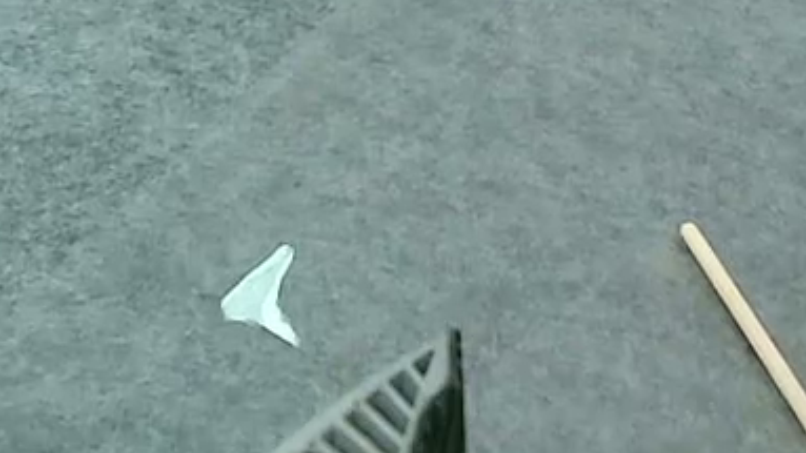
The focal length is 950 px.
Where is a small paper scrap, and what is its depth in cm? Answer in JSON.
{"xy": [264, 296], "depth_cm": 24.9}
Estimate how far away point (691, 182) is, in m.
0.307
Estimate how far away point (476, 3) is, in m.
0.339
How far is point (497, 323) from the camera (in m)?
0.259
